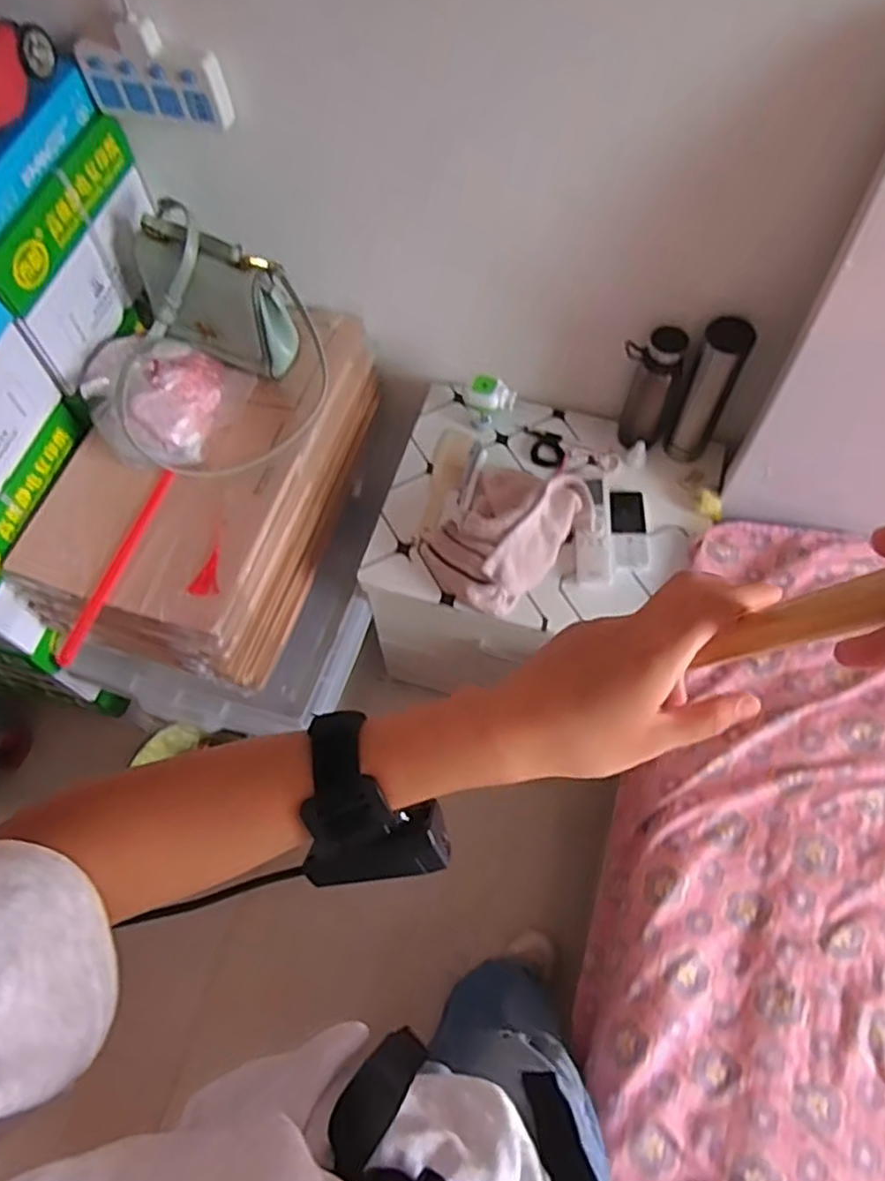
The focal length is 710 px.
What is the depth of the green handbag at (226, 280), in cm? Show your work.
Endpoints: (133, 245), (298, 352)
Physical size ≈ 27.5 cm
Size in pixels = √((298 - 133)² + (352 - 245)²) = 197 px
Depth = focal length · physical size / size in pixels = 710 · 27.5 / 197 = 99.1 cm
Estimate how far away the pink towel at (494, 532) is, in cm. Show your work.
Endpoints: (572, 474), (455, 601)
Physical size ≈ 24.4 cm
Size in pixels = √((572 - 455)² + (601 - 474)²) = 173 px
Depth = focal length · physical size / size in pixels = 710 · 24.4 / 173 = 100.1 cm
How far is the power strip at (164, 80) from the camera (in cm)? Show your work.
Endpoints: (81, 71), (228, 91)
Physical size ≈ 17.8 cm
Size in pixels = √((228 - 81)² + (91 - 71)²) = 148 px
Depth = focal length · physical size / size in pixels = 710 · 17.8 / 148 = 85.4 cm
